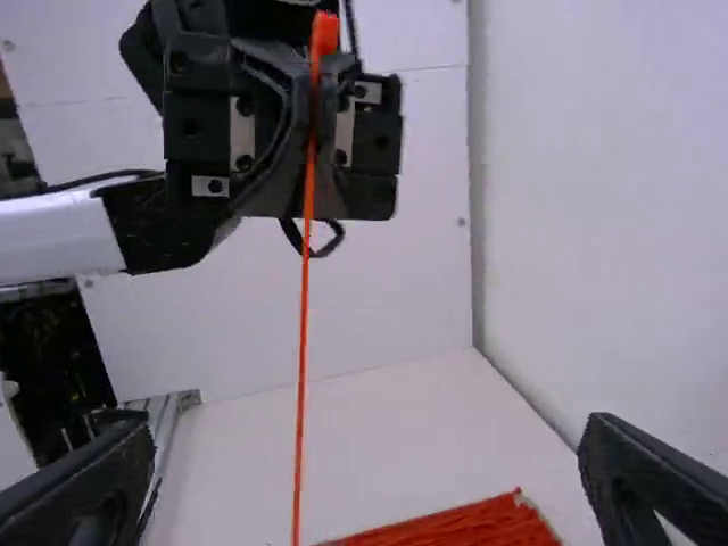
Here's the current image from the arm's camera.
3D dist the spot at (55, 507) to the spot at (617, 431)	3.7 in
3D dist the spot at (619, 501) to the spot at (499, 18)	33.3 in
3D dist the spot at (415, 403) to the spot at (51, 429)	52.8 in
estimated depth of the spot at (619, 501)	3.2 in
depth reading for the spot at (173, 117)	6.9 in
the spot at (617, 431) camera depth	3.2 in
